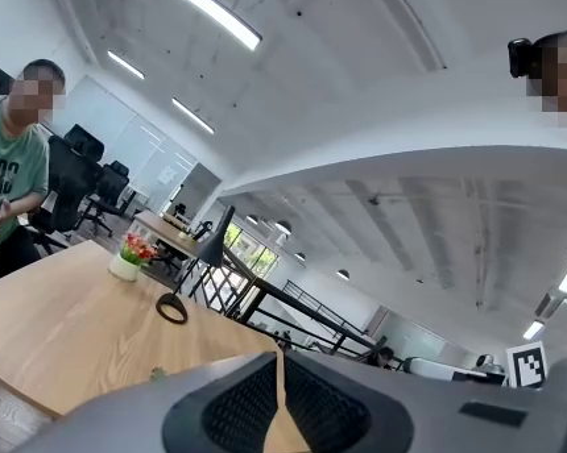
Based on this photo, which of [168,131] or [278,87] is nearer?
[278,87]

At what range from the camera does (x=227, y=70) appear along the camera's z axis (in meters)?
3.36

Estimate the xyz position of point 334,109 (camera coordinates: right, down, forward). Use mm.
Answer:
(772, -1796, 2832)

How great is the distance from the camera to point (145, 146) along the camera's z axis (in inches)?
172.29

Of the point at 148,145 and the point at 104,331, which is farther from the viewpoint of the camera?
the point at 148,145

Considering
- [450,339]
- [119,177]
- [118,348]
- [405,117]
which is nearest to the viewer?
[118,348]

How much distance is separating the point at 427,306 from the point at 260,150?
6.41m

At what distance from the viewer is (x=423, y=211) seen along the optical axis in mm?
3201

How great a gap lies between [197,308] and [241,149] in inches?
207.77

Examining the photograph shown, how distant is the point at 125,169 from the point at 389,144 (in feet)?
12.28

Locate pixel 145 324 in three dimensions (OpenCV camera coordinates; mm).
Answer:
(-448, 309, 516)

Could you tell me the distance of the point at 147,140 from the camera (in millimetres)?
4379

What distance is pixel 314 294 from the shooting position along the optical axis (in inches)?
260.41

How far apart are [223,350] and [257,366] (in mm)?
779

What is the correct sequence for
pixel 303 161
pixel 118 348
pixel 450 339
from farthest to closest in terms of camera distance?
pixel 450 339 → pixel 303 161 → pixel 118 348

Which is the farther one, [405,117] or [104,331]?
[405,117]

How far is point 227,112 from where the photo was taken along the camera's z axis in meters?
4.67

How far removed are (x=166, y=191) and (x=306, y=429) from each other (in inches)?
227.21

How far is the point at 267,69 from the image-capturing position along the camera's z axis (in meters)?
2.91

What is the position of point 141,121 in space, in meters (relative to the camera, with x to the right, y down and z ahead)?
(-3.591, -2.798, 4.241)

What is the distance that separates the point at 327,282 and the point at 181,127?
656.1cm

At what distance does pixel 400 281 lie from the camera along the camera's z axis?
17.924 feet

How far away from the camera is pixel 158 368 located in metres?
0.39
